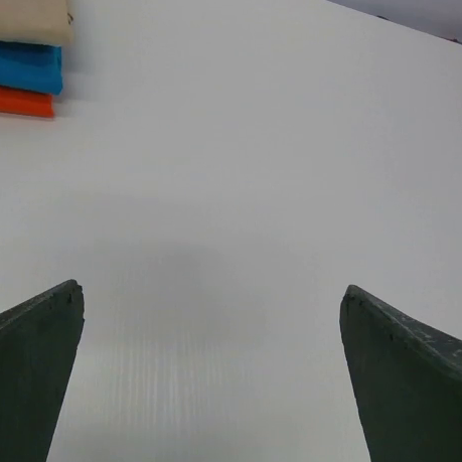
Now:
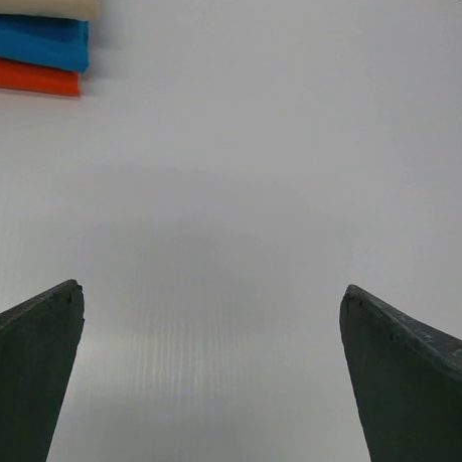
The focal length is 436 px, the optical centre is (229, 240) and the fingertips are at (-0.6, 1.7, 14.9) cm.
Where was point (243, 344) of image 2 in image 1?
[222, 357]
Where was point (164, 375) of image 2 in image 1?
[145, 389]
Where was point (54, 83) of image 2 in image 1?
[29, 104]
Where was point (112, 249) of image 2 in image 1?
[88, 267]
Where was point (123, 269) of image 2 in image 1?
[99, 287]
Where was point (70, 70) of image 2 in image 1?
[45, 93]
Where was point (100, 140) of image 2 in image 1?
[74, 159]
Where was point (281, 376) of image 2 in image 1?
[260, 387]
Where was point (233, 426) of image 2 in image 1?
[214, 436]
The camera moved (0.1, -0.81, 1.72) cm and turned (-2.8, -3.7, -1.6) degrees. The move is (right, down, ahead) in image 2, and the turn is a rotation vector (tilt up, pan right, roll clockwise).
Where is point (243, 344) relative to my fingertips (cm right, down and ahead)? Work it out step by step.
Same point in image 1: (222, 357)
Lens distortion: small
With the camera's turn undone = (222, 357) rotated by (2.8, 3.7, 1.6) degrees = (247, 335)
Parallax in y = 335 - 344 = -9 px, too small to triangulate
Depth by eye ≈ 33.1 cm
Right of the camera = (x - centre x) · depth / focal length = (243 - 229) · 33.1 / 436 = 1.1 cm
Down from the camera = (y - centre y) · depth / focal length = (344 - 240) · 33.1 / 436 = 7.9 cm
From the fingertips = (right, down, depth) - fingertips = (1.1, 7.9, 33.1) - (-0.6, 1.7, 14.9) = (1.7, 6.2, 18.2) cm
Is that point where the fingertips would close? no
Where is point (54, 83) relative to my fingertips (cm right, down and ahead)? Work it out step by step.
Same point in image 1: (29, 104)
Lens distortion: small
With the camera's turn undone = (29, 104) rotated by (2.8, 3.7, 1.6) degrees = (63, 79)
Parallax in x = 63 - 54 = 9 px, too small to triangulate
Depth by eye ≈ 33.9 cm
Right of the camera = (x - centre x) · depth / focal length = (54 - 229) · 33.9 / 436 = -13.6 cm
Down from the camera = (y - centre y) · depth / focal length = (83 - 240) · 33.9 / 436 = -12.2 cm
From the fingertips = (right, down, depth) - fingertips = (-13.6, -12.2, 33.9) - (-0.6, 1.7, 14.9) = (-13.0, -13.9, 19.0) cm
Is that point where the fingertips would close? no
